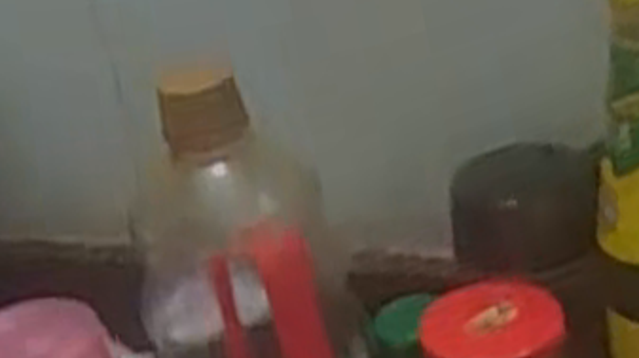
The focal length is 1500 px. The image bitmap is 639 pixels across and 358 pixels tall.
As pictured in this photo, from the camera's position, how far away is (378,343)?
2.317 feet

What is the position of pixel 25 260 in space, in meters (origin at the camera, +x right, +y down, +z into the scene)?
(-0.181, 0.051, 0.962)

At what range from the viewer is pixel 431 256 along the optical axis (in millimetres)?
843

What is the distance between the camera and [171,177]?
0.64 m

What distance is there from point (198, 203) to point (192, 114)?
0.04 m

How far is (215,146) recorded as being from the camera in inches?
25.47

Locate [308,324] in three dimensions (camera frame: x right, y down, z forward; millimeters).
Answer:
(-5, 63, 652)

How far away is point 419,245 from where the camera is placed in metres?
0.85

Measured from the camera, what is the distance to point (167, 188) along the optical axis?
0.65 m

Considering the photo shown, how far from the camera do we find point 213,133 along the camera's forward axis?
0.64 metres

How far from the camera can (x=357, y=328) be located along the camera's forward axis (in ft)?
2.26

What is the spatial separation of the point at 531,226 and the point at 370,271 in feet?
0.34

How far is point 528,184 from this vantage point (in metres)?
0.78

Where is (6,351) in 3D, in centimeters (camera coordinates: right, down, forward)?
(-13.1, 7.3, 65.5)
